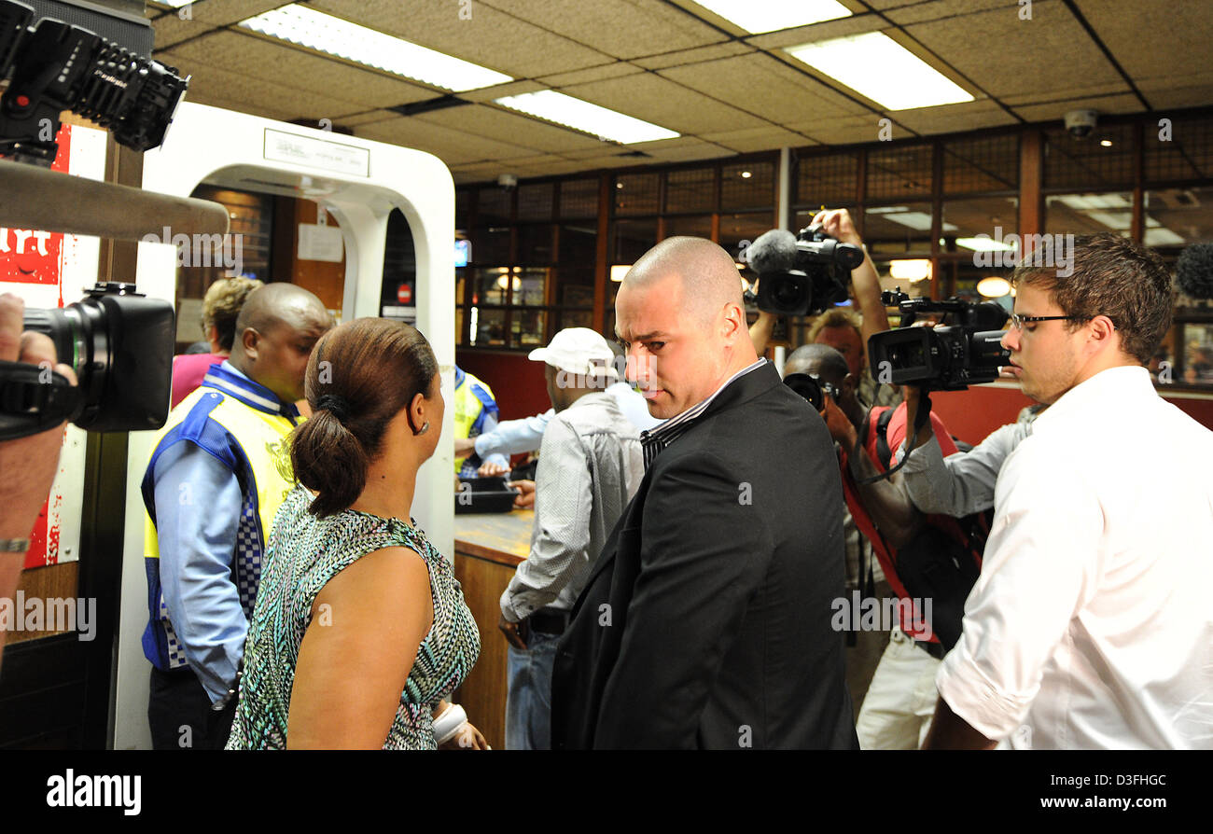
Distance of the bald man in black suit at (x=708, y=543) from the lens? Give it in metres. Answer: 1.92
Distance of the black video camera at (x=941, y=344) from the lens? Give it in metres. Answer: 2.85
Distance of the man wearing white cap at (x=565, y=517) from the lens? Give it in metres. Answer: 3.11
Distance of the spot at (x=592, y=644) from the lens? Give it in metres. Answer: 2.06
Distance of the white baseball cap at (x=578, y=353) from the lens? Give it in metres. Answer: 3.50
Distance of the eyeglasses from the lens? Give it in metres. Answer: 2.37
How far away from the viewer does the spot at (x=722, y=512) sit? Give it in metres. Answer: 1.93
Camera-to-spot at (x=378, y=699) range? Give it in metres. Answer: 1.88
